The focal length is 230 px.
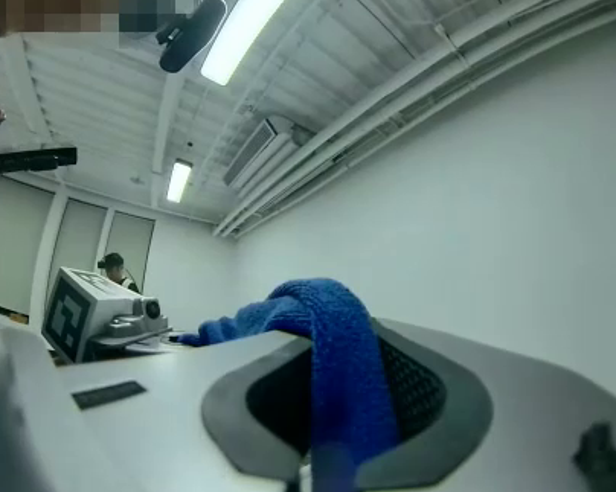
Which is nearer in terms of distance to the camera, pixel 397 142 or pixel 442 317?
pixel 442 317

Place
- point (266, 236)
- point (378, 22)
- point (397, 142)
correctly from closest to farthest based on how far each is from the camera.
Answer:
point (378, 22), point (397, 142), point (266, 236)

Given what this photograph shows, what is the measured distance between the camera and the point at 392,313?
157.2cm

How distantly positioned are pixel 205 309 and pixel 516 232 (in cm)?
442.0

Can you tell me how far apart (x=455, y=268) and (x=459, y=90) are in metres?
1.150

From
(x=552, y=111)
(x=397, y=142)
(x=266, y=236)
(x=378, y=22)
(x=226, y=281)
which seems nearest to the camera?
(x=552, y=111)

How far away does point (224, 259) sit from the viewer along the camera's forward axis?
448.0 centimetres

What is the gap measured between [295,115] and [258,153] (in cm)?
51.3

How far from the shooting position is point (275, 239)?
10.643 ft

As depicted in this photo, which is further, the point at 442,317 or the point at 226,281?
the point at 226,281

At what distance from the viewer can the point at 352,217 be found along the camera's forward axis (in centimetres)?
202.7

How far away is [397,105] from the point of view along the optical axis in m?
1.269

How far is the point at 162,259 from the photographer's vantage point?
13.007 feet

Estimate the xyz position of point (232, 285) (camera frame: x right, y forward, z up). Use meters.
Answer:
(-1.423, 4.403, -0.759)

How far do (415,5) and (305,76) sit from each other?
0.964 meters

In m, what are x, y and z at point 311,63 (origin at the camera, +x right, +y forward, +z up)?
(-0.019, 1.393, 1.344)

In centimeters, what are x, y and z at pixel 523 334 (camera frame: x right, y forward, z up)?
(105.1, 84.9, -50.3)

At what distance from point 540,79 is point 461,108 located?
0.571m

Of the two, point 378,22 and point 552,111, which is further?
point 378,22

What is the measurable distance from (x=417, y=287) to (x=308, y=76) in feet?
5.819

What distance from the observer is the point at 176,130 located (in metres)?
2.203

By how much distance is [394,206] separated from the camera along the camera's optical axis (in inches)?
65.06

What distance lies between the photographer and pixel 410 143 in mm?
1558
